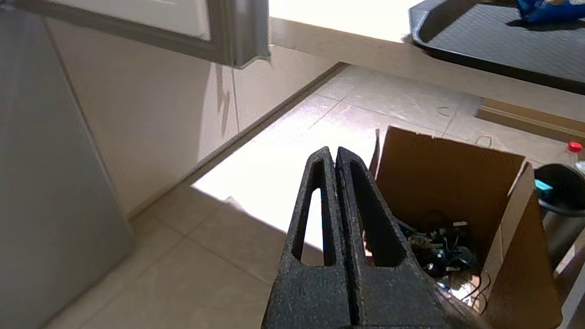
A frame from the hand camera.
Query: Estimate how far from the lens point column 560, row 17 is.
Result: 44.0 centimetres
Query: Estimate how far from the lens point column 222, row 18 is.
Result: 41.4 centimetres
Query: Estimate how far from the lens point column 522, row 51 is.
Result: 37.0 centimetres
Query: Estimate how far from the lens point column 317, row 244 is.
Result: 122.7 centimetres
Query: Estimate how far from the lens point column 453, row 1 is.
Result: 45.4 centimetres
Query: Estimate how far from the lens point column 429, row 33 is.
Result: 39.2 centimetres
